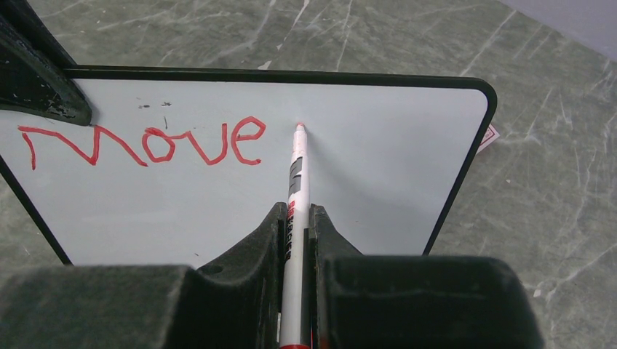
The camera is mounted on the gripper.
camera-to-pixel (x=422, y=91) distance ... 18.8 cm
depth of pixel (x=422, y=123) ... 20.2 cm
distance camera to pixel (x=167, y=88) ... 16.9 cm
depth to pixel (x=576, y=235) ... 38.9 cm
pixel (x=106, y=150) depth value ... 18.8 cm
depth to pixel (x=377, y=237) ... 26.7 cm
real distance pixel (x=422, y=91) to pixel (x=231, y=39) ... 28.5 cm
